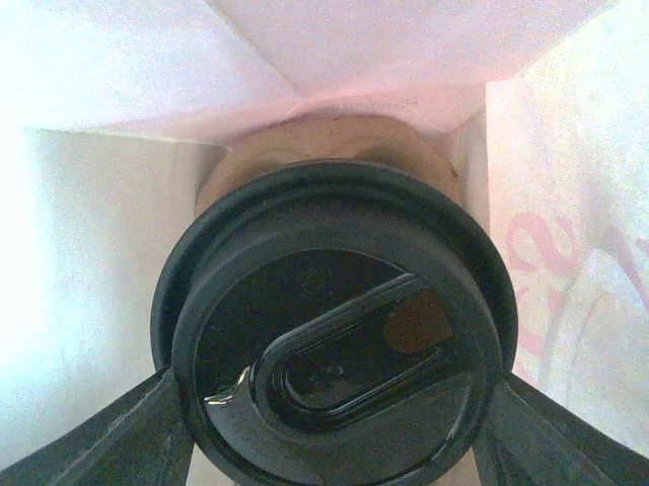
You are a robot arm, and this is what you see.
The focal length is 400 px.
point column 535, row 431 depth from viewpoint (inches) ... 2.5
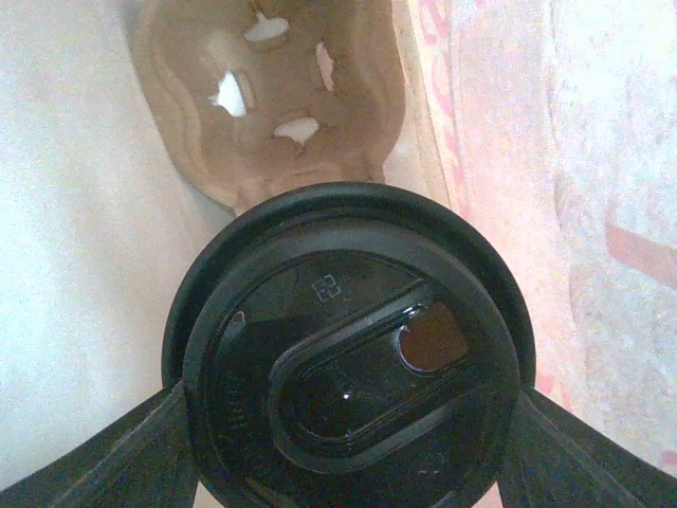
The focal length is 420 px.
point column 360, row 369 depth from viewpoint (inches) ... 3.5
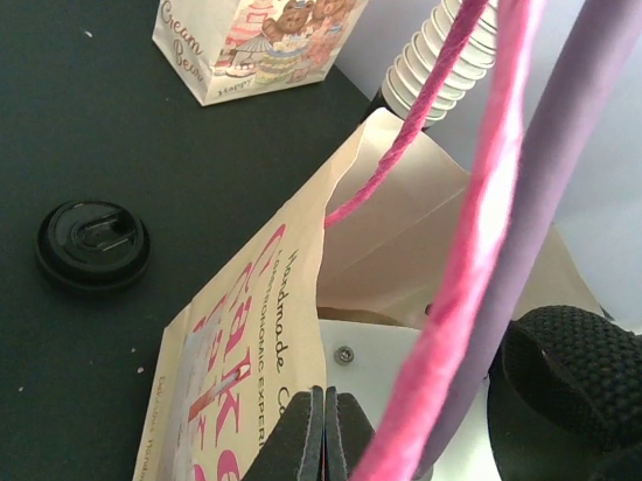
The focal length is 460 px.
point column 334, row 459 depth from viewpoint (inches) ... 2.5
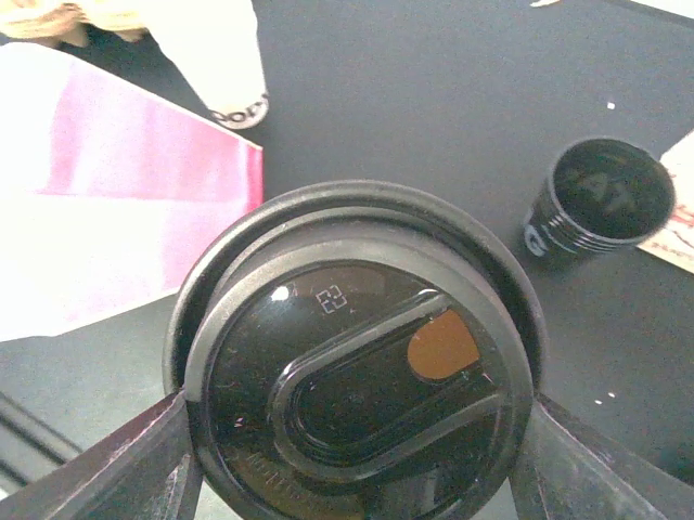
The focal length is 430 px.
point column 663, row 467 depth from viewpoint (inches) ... 13.6
